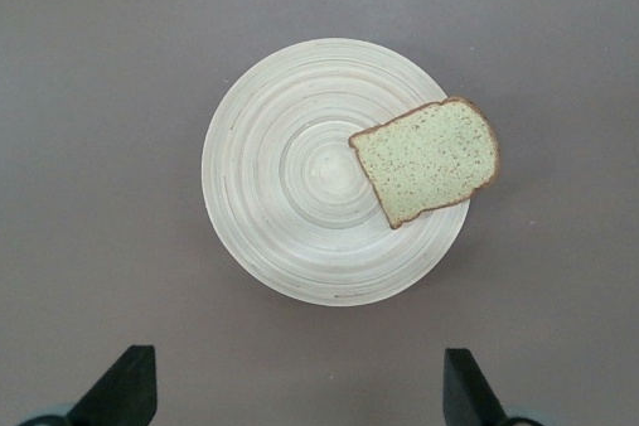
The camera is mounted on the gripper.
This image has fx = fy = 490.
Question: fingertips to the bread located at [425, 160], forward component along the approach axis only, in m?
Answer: The bread located at [425, 160] is 0.361 metres ahead.

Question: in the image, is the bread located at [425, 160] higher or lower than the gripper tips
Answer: The bread located at [425, 160] is higher in the image.

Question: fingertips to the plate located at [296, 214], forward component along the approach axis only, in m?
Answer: The plate located at [296, 214] is 0.413 metres ahead.

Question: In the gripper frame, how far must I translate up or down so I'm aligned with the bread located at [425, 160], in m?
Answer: Shift 0.044 metres up.

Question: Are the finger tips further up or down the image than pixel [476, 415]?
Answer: The finger tips are further up in the image.

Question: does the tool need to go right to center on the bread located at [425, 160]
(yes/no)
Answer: yes

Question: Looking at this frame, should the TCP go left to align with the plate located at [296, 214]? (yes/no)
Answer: yes

